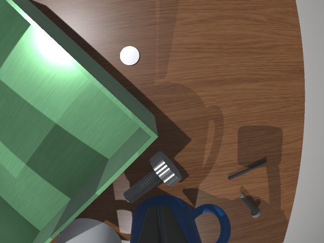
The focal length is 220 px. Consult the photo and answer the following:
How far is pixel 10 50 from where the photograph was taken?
0.205m

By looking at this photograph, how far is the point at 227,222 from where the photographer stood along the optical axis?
18.6 centimetres

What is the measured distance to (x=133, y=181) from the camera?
24.9 centimetres

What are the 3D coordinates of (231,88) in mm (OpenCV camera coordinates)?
(78, -37, 235)

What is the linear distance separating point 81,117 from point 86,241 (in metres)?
0.143

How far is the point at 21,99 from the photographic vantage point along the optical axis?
0.715ft

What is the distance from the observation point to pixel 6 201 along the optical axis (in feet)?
0.796

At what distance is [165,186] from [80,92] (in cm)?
14.6

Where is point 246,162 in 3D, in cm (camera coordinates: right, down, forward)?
(10.6, 5.0, 25.5)

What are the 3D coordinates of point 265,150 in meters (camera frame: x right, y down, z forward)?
(0.130, 0.036, 0.254)

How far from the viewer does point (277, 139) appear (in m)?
0.252

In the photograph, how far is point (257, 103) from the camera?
24.1 centimetres

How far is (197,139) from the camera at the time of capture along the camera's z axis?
0.244 meters

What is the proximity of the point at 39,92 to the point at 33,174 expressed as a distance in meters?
0.105

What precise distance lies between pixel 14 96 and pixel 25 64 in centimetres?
4.0

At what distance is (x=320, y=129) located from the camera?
1.057m

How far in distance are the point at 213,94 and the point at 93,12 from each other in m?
0.160
